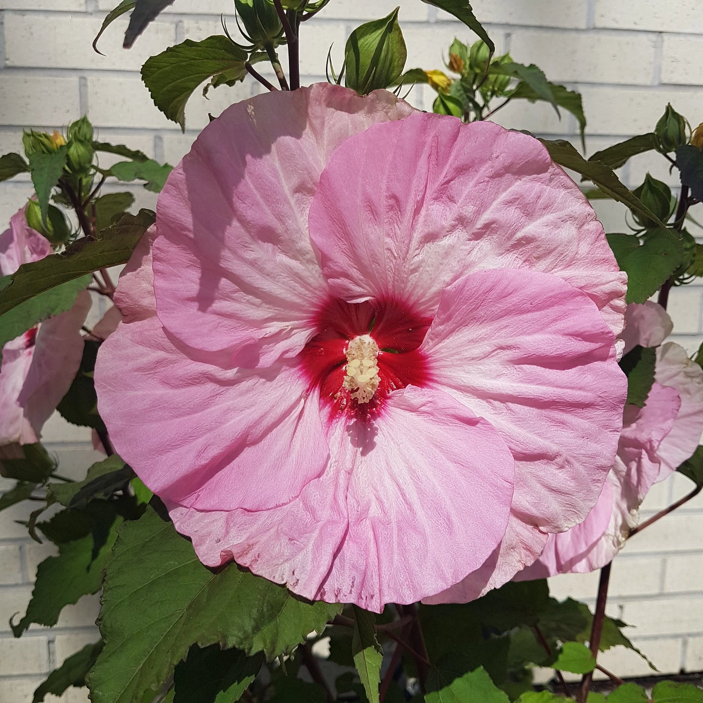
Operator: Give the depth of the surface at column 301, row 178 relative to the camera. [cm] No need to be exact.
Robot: 37 cm
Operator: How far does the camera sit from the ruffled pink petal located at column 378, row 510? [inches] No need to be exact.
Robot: 15 in
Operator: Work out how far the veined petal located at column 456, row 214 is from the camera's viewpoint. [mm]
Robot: 375 mm
